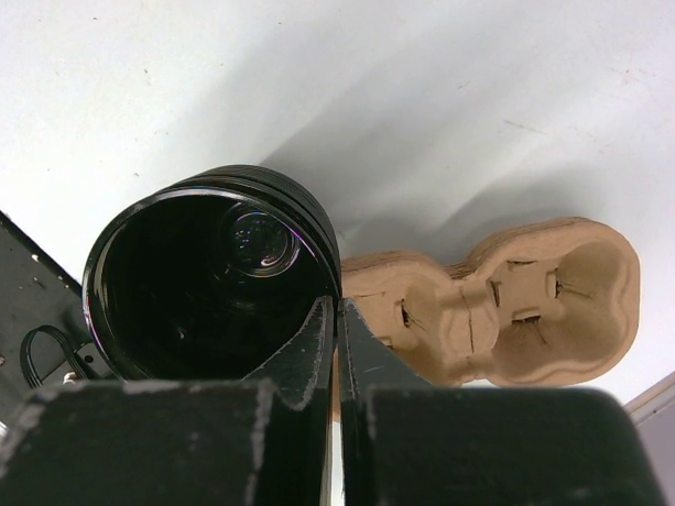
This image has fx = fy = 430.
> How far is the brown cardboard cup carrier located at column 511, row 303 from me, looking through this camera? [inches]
11.8
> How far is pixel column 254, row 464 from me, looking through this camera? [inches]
1.3
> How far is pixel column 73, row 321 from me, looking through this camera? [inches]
12.0
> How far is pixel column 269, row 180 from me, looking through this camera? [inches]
6.8
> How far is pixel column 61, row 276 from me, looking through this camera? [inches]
11.7
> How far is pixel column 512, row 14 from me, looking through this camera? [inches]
10.5
